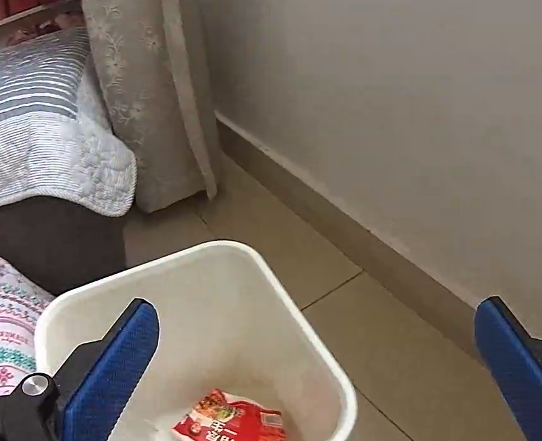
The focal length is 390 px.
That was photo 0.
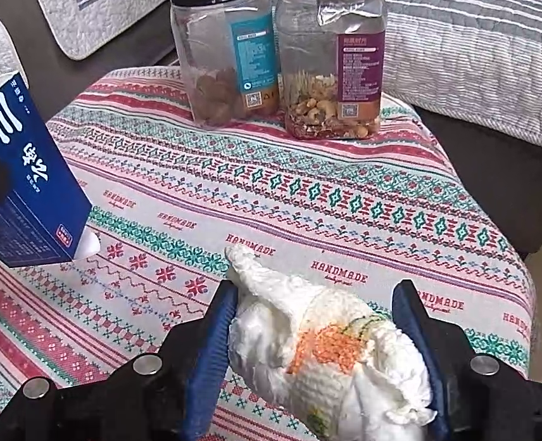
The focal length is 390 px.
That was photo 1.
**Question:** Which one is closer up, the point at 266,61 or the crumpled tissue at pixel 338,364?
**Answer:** The crumpled tissue at pixel 338,364

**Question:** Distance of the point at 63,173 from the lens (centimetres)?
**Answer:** About 19.0 centimetres

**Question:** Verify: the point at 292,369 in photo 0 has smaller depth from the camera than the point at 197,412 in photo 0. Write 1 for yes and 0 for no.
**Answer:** 1

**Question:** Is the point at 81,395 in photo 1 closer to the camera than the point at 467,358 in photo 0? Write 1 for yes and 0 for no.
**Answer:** 1

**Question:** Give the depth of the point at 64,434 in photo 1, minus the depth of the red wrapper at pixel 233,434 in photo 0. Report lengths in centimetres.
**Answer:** -36.7 centimetres

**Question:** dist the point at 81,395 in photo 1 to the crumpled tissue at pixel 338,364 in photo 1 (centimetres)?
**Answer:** About 6.0 centimetres

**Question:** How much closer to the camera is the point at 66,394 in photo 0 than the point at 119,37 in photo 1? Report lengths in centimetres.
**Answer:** 78.9 centimetres

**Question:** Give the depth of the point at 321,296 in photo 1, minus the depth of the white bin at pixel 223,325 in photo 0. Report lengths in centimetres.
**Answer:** -31.6 centimetres

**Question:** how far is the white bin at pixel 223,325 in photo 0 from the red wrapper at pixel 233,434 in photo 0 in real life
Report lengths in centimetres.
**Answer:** About 15.1 centimetres

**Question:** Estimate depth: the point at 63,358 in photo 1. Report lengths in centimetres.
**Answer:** About 24.8 centimetres

